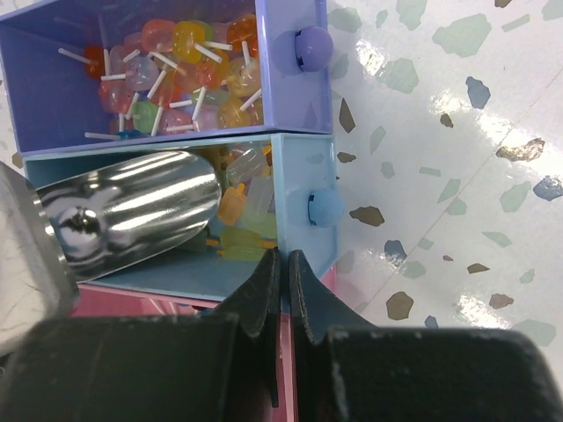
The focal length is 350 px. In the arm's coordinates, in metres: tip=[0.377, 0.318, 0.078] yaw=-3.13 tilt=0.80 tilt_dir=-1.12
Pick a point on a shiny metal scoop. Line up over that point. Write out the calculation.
Shiny metal scoop: pixel (124, 213)
Going straight down, the gripper lands at: (330, 228)
Gap right in the picture ≈ -0.094 m
Gap up in the picture ≈ 0.013 m
Picture right, in the arm's axes = (cos(yaw), sin(yaw)) = (cos(-3.13), sin(-3.13)) = (-1.000, -0.012)
Picture up, in the arm's axes = (-sin(yaw), cos(yaw)) = (0.012, -1.000)
Move = gap right × picture right + gap up × picture up = -0.094 × (-1.000, -0.012) + 0.013 × (0.012, -1.000) = (0.094, -0.012) m
Target = tip + move = (0.377, 0.318) + (0.094, -0.012) = (0.471, 0.306) m
Length of the move = √(0.094² + (-0.012)²) = 0.095 m
Lined up already (within 0.02 m)? 0.095 ≥ 0.02, so no
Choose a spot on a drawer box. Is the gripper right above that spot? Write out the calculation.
Drawer box: pixel (55, 107)
Going straight down, the gripper lands at: (330, 228)
Gap right in the picture ≈ -0.165 m
Gap up in the picture ≈ 0.074 m
Picture right, in the arm's axes = (cos(yaw), sin(yaw)) = (cos(-3.13), sin(-3.13)) = (-1.000, -0.012)
Picture up, in the arm's axes = (-sin(yaw), cos(yaw)) = (0.012, -1.000)
Move = gap right × picture right + gap up × picture up = -0.165 × (-1.000, -0.012) + 0.074 × (0.012, -1.000) = (0.166, -0.072) m
Target = tip + move = (0.377, 0.318) + (0.166, -0.072) = (0.543, 0.246) m
Length of the move = √(0.166² + (-0.072)²) = 0.181 m
Lined up (within 0.02 m)? 0.181 ≥ 0.02, so no
